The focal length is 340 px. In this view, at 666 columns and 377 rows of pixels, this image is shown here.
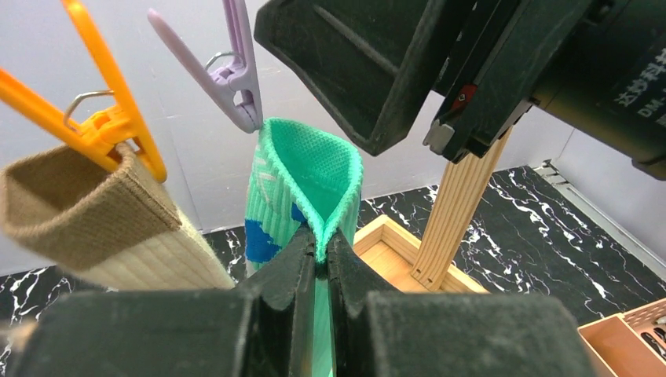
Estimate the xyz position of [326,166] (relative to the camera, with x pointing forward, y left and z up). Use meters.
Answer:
(0.159, 0.000, 0.012)

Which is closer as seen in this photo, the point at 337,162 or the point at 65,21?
the point at 337,162

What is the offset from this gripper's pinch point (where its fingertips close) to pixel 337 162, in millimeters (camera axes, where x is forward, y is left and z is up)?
(6, -7, 31)

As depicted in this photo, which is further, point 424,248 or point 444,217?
point 424,248

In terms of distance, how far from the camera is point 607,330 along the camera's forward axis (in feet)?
1.369

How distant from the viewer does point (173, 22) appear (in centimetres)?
40.9

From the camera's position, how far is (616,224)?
0.655 m

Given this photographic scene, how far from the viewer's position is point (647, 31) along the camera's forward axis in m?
0.068

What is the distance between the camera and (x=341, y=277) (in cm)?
8.7

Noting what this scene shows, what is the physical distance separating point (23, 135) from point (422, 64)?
55.0 cm

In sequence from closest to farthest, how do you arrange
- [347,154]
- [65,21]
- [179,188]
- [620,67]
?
[620,67] < [347,154] < [65,21] < [179,188]

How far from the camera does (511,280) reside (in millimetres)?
547

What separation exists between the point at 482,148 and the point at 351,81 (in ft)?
0.150

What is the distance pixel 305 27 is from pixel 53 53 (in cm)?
43.2

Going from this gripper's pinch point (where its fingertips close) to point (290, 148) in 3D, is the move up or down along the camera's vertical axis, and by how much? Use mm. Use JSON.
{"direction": "up", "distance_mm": 38}

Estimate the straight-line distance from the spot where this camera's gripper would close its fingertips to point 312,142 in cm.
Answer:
4.1

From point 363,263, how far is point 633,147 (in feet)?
0.245

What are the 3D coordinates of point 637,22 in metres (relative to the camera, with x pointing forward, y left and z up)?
(0.069, -0.064, 0.035)

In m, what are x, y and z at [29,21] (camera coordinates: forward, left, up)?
(0.370, 0.328, 0.187)

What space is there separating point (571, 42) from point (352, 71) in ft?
0.190

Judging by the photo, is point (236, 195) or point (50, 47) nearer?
point (50, 47)

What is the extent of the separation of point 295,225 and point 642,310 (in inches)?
20.52

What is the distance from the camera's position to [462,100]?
0.095 m

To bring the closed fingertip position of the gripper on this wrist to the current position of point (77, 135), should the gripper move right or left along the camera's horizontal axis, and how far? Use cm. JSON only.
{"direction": "left", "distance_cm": 6.9}

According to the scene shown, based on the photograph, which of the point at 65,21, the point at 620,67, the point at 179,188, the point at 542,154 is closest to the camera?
the point at 620,67

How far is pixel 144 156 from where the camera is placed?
0.114 m

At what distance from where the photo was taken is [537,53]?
7.2cm
